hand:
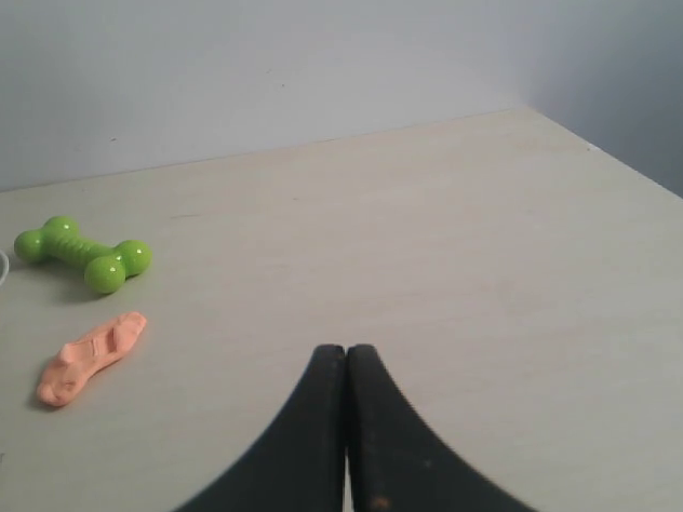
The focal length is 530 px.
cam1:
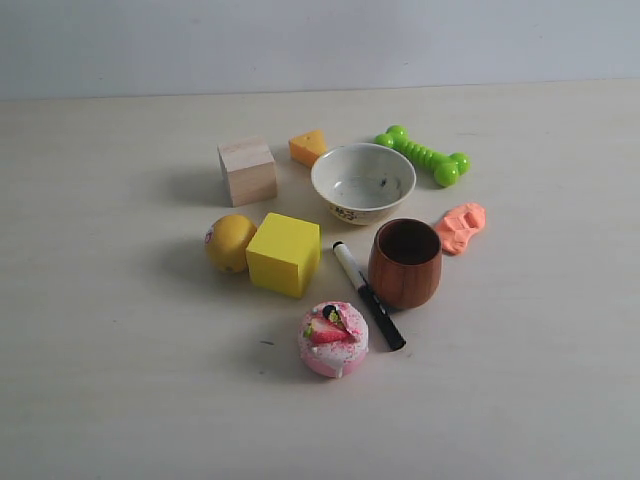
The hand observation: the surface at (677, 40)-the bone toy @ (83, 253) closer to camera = The bone toy @ (83, 253).
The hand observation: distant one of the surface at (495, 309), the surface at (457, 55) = The surface at (457, 55).
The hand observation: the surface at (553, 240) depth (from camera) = 46.6 centimeters.
